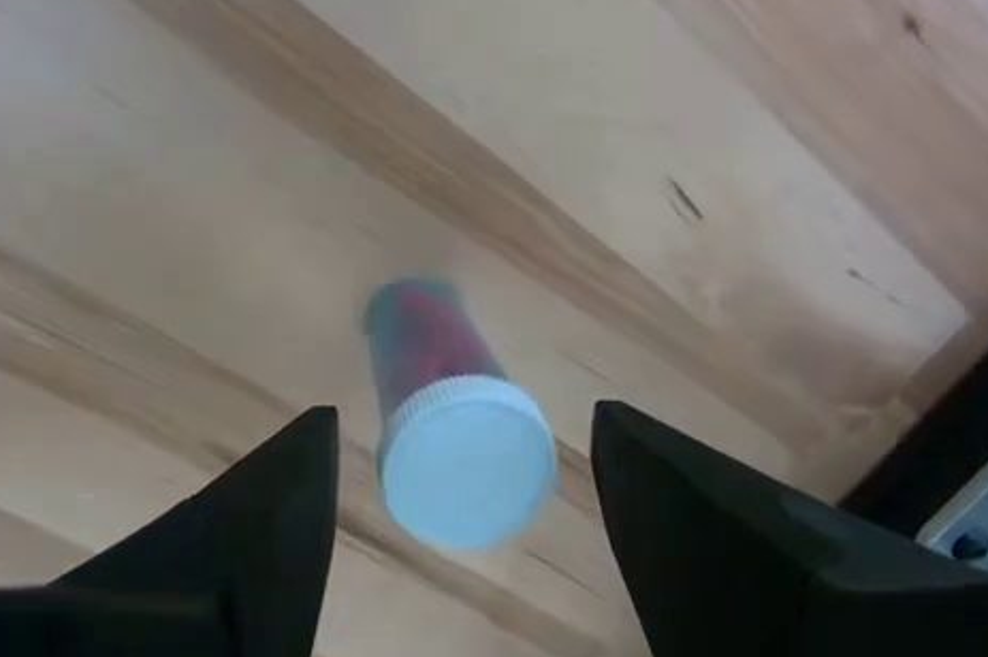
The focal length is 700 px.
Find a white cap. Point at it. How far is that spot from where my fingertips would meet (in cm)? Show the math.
Where the fingertips would meet: pixel (481, 440), depth ≈ 10.9 cm
White cap: pixel (468, 451), depth ≈ 9.2 cm
Forward = object depth − fingertip depth = 9.2 − 10.9 = -1.7 cm
Right of the fingertips ≈ -0.3 cm
Down from the fingertips ≈ -0.2 cm
Total distance = √(forward² + right² + down²) = √((-1.7)² + (-0.3)² + (-0.2)²) = 1.7 cm
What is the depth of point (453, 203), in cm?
15.3
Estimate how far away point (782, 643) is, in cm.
6.2
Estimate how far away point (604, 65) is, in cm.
14.7
